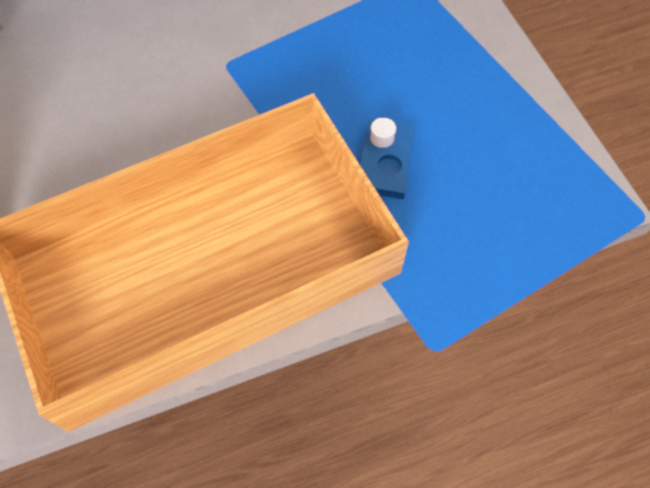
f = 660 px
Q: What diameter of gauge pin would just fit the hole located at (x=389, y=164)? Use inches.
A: 1.1
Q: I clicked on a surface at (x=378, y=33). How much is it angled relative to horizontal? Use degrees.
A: 0
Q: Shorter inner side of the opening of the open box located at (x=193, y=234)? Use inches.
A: 7.6
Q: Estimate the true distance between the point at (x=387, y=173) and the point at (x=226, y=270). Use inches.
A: 8.3
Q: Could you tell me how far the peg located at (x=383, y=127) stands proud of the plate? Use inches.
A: 0.7
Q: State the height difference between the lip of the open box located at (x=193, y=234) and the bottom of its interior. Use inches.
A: 2.6
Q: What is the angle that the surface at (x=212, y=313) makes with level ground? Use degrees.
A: 0
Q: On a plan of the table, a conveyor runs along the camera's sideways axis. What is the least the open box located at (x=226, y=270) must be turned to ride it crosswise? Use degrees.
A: 63
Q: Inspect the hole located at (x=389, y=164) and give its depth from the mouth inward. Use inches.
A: 0.3
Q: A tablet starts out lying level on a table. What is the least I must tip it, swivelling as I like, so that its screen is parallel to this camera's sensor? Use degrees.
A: 27
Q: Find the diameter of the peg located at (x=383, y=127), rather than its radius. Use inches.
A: 1.1
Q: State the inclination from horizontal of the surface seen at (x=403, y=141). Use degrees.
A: 0
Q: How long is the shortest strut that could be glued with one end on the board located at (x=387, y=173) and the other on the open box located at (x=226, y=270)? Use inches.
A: 0.2
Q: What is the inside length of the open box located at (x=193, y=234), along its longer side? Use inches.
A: 13.9
